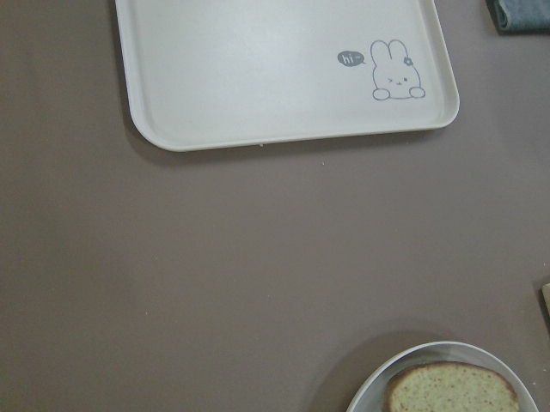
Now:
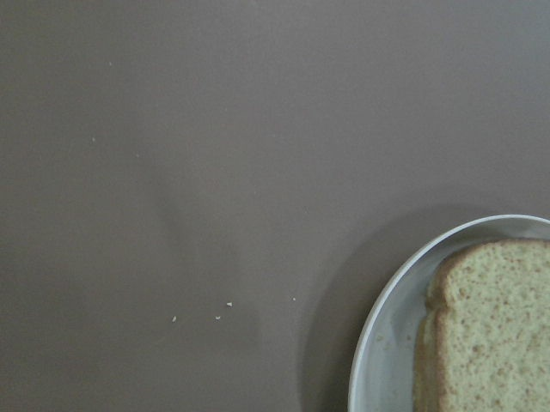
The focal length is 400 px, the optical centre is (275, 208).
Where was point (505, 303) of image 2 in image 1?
[432, 411]
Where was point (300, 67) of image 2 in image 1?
[283, 243]
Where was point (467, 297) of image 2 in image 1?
[406, 409]
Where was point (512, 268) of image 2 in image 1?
[435, 385]
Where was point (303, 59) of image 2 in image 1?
[286, 238]
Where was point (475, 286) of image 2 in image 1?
[411, 400]
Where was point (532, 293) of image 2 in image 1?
[449, 403]
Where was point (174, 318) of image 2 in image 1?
out of view
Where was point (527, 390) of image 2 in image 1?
out of view
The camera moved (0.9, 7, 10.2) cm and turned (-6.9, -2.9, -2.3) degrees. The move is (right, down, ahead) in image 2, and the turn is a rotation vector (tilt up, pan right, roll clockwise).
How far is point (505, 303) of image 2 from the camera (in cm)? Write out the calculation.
In image 1: (432, 411)
Lens distortion: small
With the camera's turn undone = (432, 411) rotated by (6.9, 2.9, 2.3) degrees = (440, 363)
Disparity in x = 440 - 505 = -65 px
Pixels from centre = 440 - 275 = 165 px
Depth = (focal length · move right - pixels from centre · move ahead) / disparity = (400 · 0.9 - 165 · 10.2) / (-65) = (360 - 1683) / (-65) = -1323 / (-65) = 20.4 cm
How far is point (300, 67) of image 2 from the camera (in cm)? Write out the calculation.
In image 1: (283, 243)
Lens distortion: small
With the camera's turn undone = (283, 243) rotated by (6.9, 2.9, 2.3) degrees = (303, 195)
Disparity in y = 195 - 67 = 128 px
Pixels from centre = 195 - 208 = -13 px
Depth = (focal length · move down - pixels from centre · move ahead) / disparity = (400 · 7 - (-13) · 10.2) / 128 = (2800 - (-132.6)) / 128 = 2932.6 / 128 = 22.9 cm
